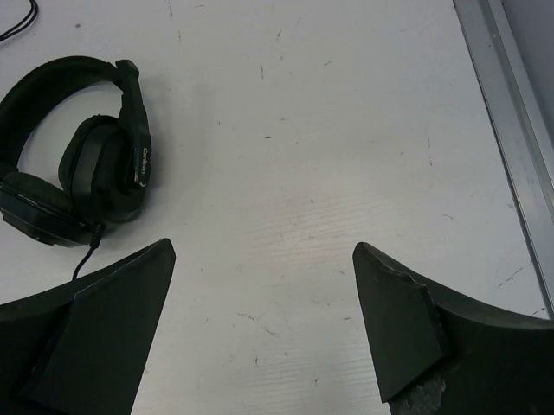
(1) Determine where the earcup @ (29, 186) lies with respect to the gripper's fingertips, reporting x, y, z in centimetres with camera axes x right, y down, z forward.
Solution: (-18.9, -3.7, 11.5)
(2) Compute the position of the padded headband relative to the camera in centimetres. Axis convention: x right, y down, z forward.
Solution: (-22.4, -13.5, 34.0)
